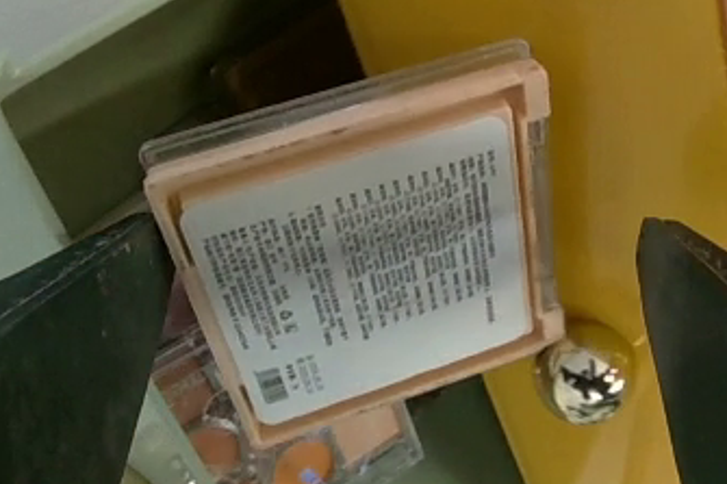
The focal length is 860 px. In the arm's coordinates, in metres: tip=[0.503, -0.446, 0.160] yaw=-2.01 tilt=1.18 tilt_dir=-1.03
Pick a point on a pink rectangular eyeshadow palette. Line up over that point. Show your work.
Pink rectangular eyeshadow palette: pixel (374, 239)
Going straight down, the gripper lands at: (375, 232)
Error right in the image ≈ 0.002 m
Error up in the image ≈ -0.001 m
Image right, in the arm's axes = (cos(yaw), sin(yaw)) = (cos(-2.01), sin(-2.01)) = (-0.425, -0.905)
Image up, in the arm's axes = (-sin(yaw), cos(yaw)) = (0.905, -0.425)
Move = error right × image right + error up × image up = 0.002 × (-0.425, -0.905) + (-0.001) × (0.905, -0.425) = (-0.002, -0.001) m
Target = tip + move = (0.503, -0.446) + (-0.002, -0.001) = (0.501, -0.447) m
Distance to move = √((-0.002)² + (-0.001)²) = 0.002 m
Lined up before the move (within 0.02 m)? 0.002 < 0.02, so yes
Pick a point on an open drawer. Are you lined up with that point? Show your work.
Open drawer: pixel (103, 77)
Going straight down, the gripper lands at: (375, 232)
Error right in the image ≈ -0.031 m
Error up in the image ≈ 0.028 m
Image right, in the arm's axes = (cos(yaw), sin(yaw)) = (cos(-2.01), sin(-2.01)) = (-0.425, -0.905)
Image up, in the arm's axes = (-sin(yaw), cos(yaw)) = (0.905, -0.425)
Move = error right × image right + error up × image up = -0.031 × (-0.425, -0.905) + 0.028 × (0.905, -0.425) = (0.039, 0.016) m
Target = tip + move = (0.503, -0.446) + (0.039, 0.016) = (0.542, -0.430) m
Distance to move = √(0.039² + 0.016²) = 0.042 m
Lined up (within 0.02 m)? 0.042 ≥ 0.02, so no
